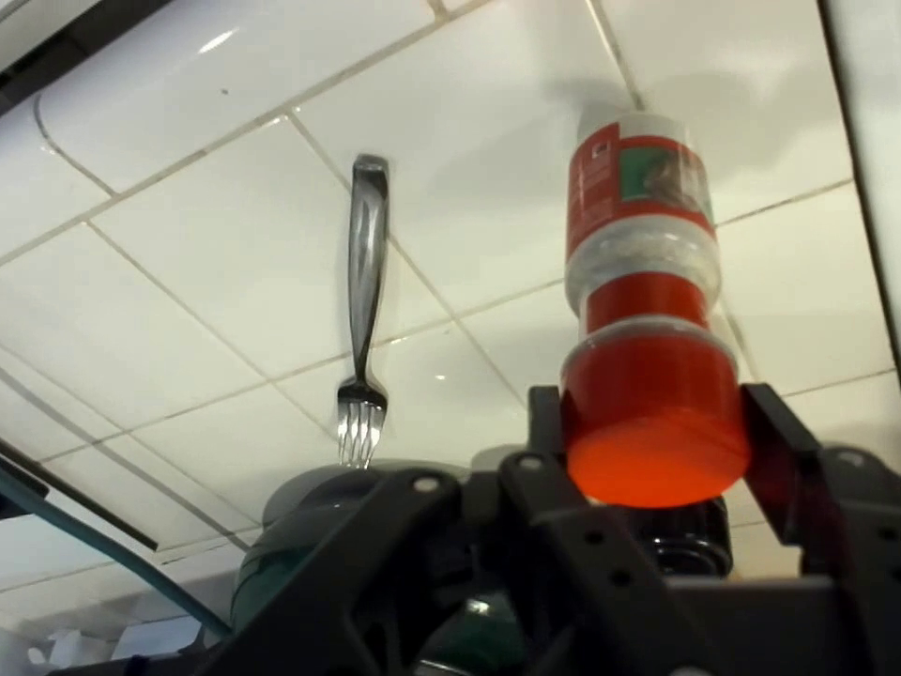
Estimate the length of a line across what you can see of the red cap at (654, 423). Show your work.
True span ≈ 4.1 cm
Endpoints: (646, 334), (663, 506)
Span in the image = √((663 - 646)² + (506 - 334)²) = 173 px
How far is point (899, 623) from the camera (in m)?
0.078
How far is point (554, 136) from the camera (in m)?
0.243
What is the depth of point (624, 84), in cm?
22.9
